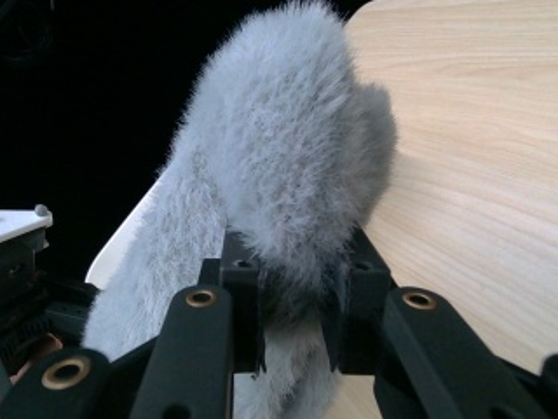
farther item, the spot at column 473, row 184 vs the spot at column 9, row 60: the spot at column 9, row 60
depth separation the spot at column 283, row 84 to the spot at column 306, row 390: 0.027 metres
the spot at column 557, row 95 camera distance: 0.313 metres
closer: the spot at column 316, row 219 or the spot at column 478, row 194: the spot at column 316, row 219
